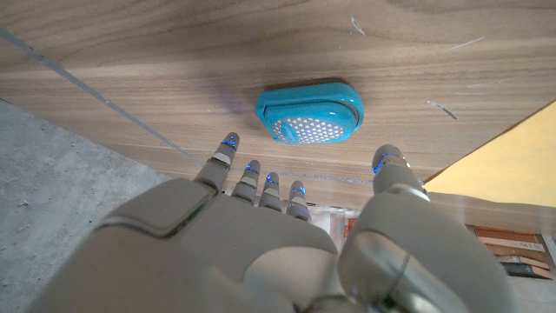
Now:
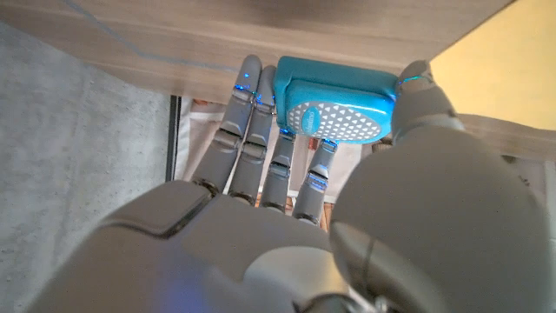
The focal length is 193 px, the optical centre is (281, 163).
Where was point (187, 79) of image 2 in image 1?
[234, 180]
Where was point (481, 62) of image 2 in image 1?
[503, 164]
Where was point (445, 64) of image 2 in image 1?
[468, 166]
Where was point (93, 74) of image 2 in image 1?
[162, 179]
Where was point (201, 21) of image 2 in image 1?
[256, 148]
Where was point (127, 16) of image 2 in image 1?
[204, 148]
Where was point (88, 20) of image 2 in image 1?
[176, 150]
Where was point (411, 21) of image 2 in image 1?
[424, 142]
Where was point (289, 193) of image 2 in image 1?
hidden
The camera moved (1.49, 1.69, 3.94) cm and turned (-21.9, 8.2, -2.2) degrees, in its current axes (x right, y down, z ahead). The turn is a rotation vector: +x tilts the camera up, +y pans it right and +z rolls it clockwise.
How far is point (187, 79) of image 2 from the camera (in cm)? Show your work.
In image 1: (234, 180)
Lens distortion: small, but non-square pixels can throw off triangulation
Depth ~ 41.1 cm
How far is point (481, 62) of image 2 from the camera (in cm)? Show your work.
In image 1: (503, 164)
Lens distortion: small, but non-square pixels can throw off triangulation
Depth ~ 19.4 cm
